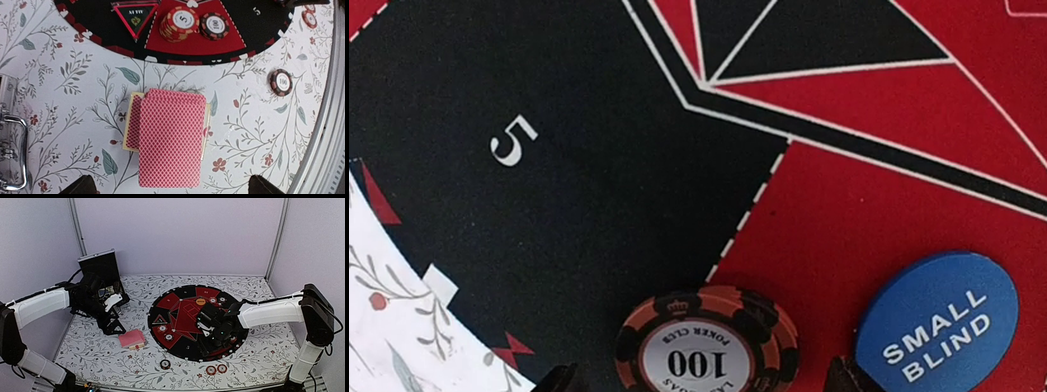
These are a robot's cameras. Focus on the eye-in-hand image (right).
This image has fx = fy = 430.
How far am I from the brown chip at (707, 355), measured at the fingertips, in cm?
Approximately 0.8 cm.
